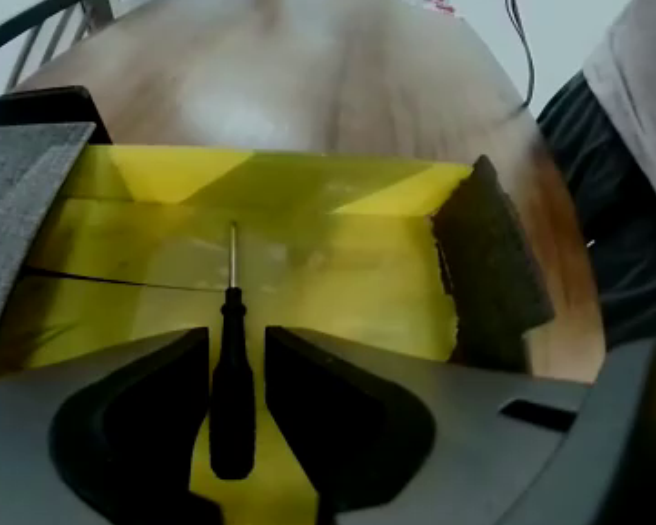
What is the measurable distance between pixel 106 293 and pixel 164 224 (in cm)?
4.4

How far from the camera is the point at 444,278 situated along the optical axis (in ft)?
0.492

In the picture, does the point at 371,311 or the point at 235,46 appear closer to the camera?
the point at 371,311

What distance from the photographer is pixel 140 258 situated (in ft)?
0.355

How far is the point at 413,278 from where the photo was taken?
0.477 ft

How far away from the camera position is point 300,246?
0.441ft

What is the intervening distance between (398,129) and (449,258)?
0.361ft

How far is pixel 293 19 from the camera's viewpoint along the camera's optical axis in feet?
0.891

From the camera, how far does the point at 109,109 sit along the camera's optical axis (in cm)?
14.3

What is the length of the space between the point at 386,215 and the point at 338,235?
3.1 centimetres

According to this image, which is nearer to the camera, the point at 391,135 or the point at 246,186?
the point at 246,186

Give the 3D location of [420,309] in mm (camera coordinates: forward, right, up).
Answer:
(141, 45, -23)

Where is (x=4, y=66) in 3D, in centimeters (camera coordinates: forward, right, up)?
(61.2, -192.4, 115.1)

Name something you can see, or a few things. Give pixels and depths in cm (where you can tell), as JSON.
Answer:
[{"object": "dark foam block", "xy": [493, 262]}, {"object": "open yellow box", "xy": [380, 262], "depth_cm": 14.3}]

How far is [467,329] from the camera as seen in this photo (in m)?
0.135

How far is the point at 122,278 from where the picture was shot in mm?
103

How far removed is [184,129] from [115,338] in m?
0.141
